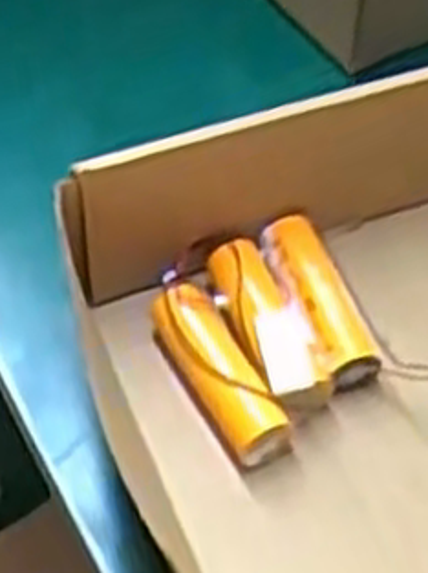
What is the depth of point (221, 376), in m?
0.438
